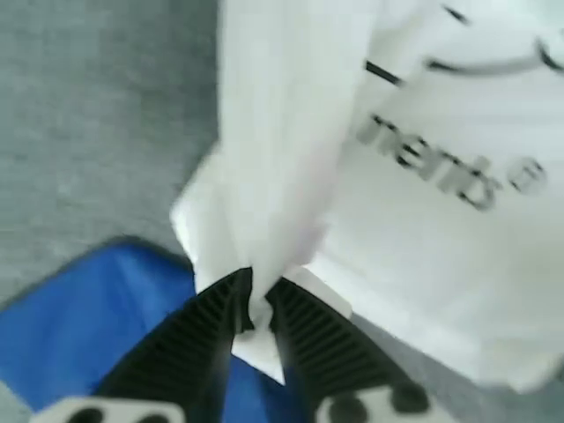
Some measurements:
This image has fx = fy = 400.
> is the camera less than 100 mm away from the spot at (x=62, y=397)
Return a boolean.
False
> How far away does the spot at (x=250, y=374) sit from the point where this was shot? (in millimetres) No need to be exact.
About 200 mm
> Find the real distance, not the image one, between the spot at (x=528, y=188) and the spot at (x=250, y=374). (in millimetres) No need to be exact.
About 149 mm
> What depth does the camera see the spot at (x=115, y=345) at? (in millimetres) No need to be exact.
About 199 mm
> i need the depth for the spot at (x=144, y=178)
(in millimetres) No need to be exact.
About 181 mm
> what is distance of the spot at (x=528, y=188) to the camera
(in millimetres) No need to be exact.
About 145 mm
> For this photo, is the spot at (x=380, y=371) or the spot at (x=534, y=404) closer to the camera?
The spot at (x=380, y=371)
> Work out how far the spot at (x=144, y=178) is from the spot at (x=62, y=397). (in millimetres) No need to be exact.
About 127 mm
